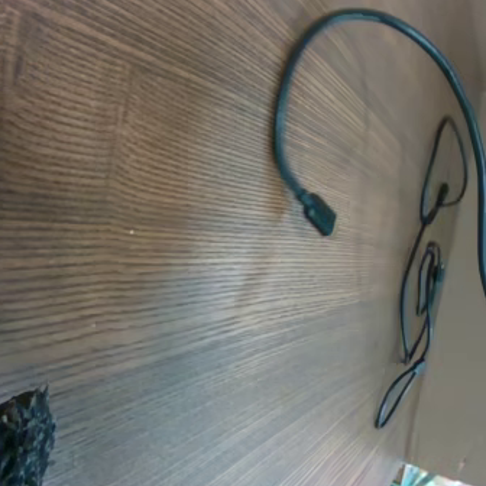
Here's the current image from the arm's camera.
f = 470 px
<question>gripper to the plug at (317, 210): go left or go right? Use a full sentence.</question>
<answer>The plug at (317, 210) lies to the gripper's right.</answer>
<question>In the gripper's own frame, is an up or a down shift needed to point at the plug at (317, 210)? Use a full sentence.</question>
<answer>For pointing at the plug at (317, 210), the required vertical shift in the gripper's own frame is down.</answer>
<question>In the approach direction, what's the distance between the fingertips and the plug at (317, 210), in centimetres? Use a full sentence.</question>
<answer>The along-axis distance from the fingertips to the plug at (317, 210) works out to 19.6cm.</answer>
